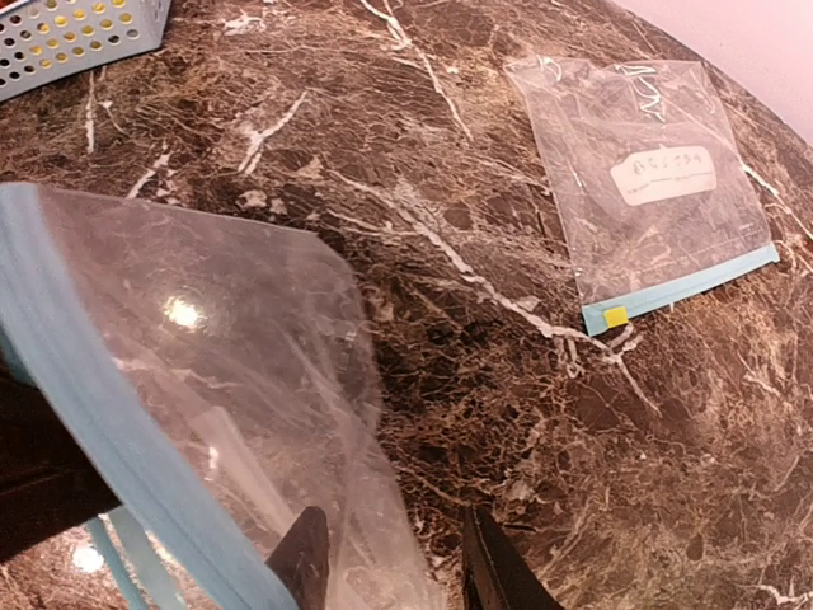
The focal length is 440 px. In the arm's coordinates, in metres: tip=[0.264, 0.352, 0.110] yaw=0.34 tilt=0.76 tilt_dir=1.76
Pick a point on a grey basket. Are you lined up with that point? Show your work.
Grey basket: at (64, 43)
Going straight down, the gripper lands at: (368, 486)
Gap right in the picture ≈ -0.220 m
Gap up in the picture ≈ 0.257 m
Picture right, in the arm's axes = (cos(yaw), sin(yaw)) = (cos(0.34), sin(0.34)) = (0.943, 0.333)
Picture up, in the arm's axes = (-sin(yaw), cos(yaw)) = (-0.333, 0.943)
Move = gap right × picture right + gap up × picture up = -0.220 × (0.943, 0.333) + 0.257 × (-0.333, 0.943) = (-0.293, 0.169) m
New position = tip + move = (0.264, 0.352) + (-0.293, 0.169) = (-0.029, 0.521) m
Length of the move = √((-0.293)² + 0.169²) = 0.338 m
Lined up (within 0.02 m)? 0.338 ≥ 0.02, so no
